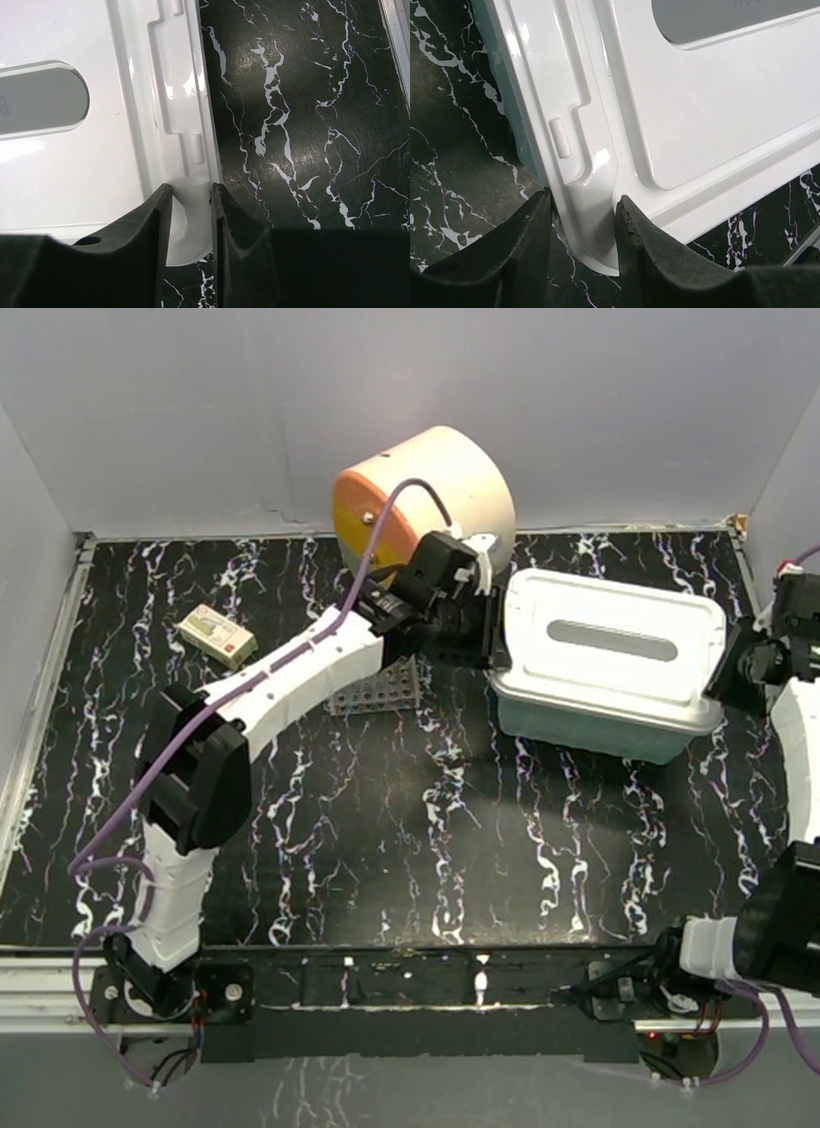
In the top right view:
> Is the lid at pixel (739, 94) at less than 9.8 cm from the camera? (yes/no)
No.
> Compute the norm of the vector from the spot at pixel (581, 244) to the spot at pixel (672, 81). Measure in cm. Tell me briefly.
roughly 8.0 cm
> What's the range from the camera to the spot at pixel (581, 244) in cm? Answer in a sentence.
The camera is 14.3 cm from the spot at pixel (581, 244).
> Depth of the spot at pixel (672, 81) from the viewer in cm? Tell me briefly.
Estimated at 15.9 cm.
> Could you estimate how far the spot at pixel (504, 123) is from the camera in cm? Tell me briefly.
Looks like 27.3 cm.
